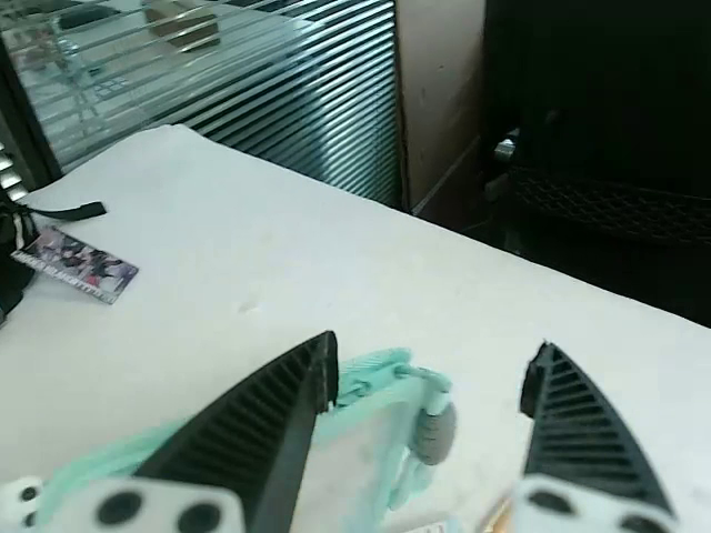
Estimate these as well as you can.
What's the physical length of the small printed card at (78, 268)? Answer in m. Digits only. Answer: 0.099
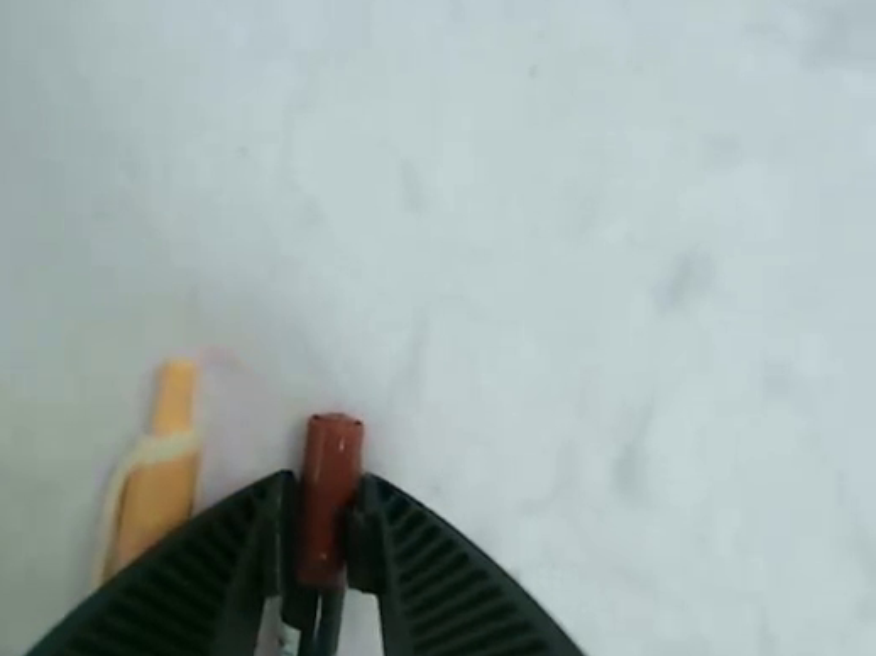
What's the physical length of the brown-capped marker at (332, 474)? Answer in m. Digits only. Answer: 0.031
